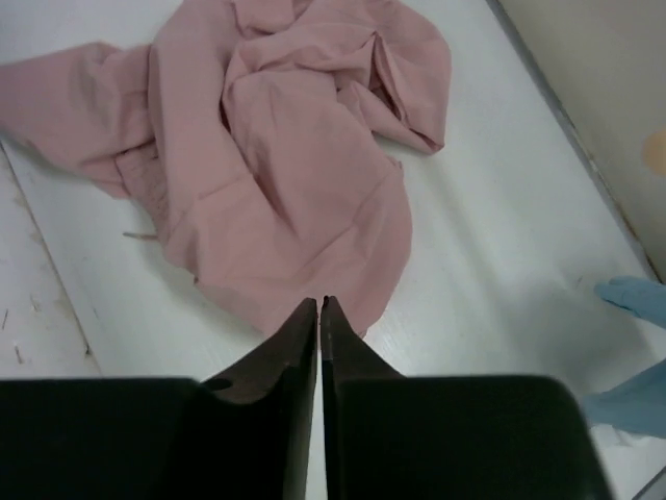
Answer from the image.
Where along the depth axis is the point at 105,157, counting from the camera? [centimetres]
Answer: 40.8 cm
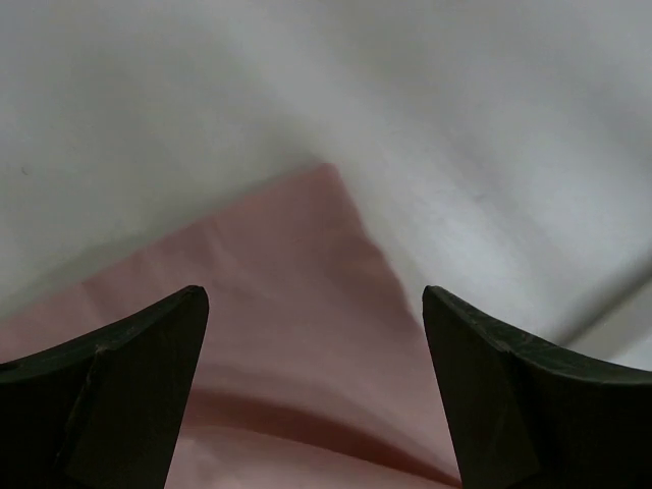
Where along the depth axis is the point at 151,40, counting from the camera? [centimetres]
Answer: 14.8 cm
